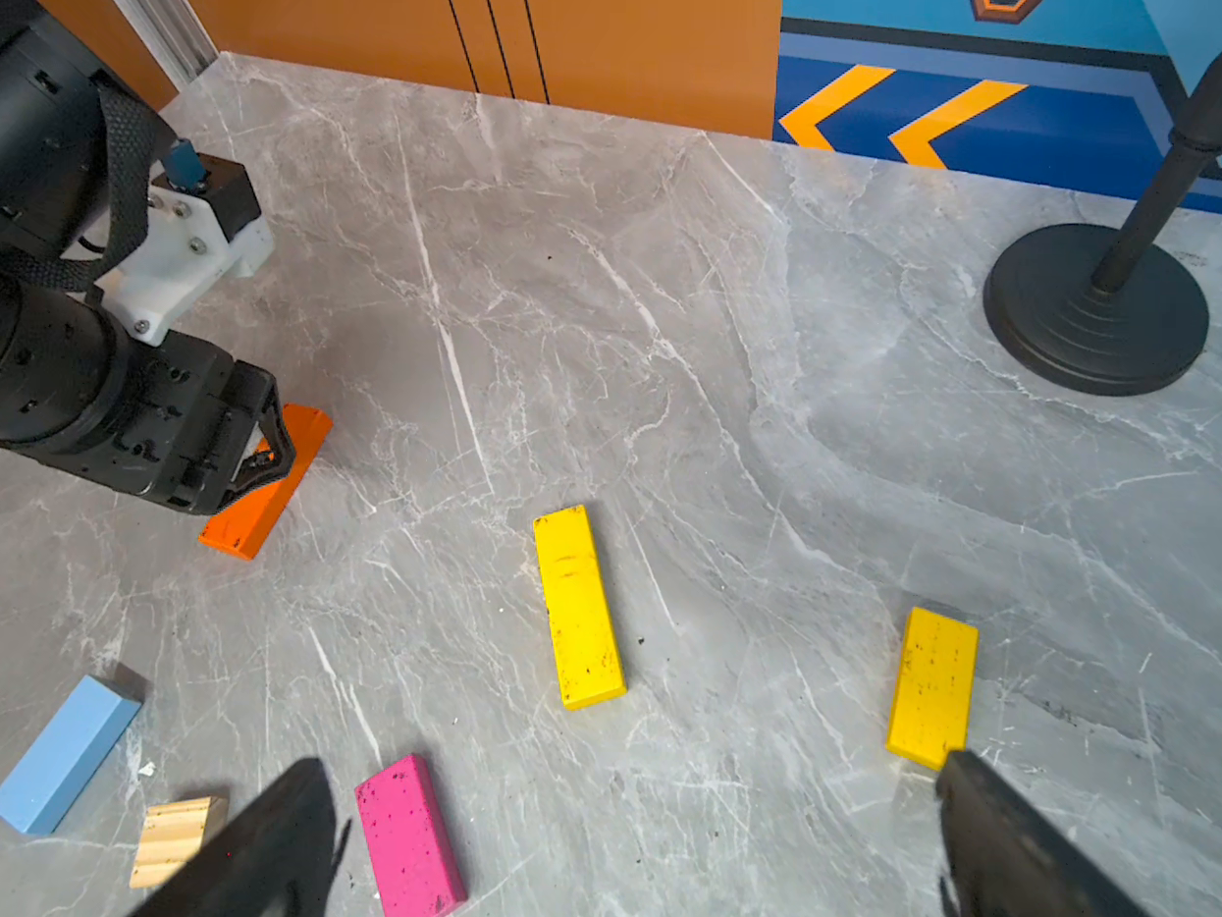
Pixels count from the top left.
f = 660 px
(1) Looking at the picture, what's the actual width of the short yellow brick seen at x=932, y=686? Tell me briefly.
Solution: My estimate is 0.032 metres.
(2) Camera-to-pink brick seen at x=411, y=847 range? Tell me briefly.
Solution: Approximately 0.280 metres.
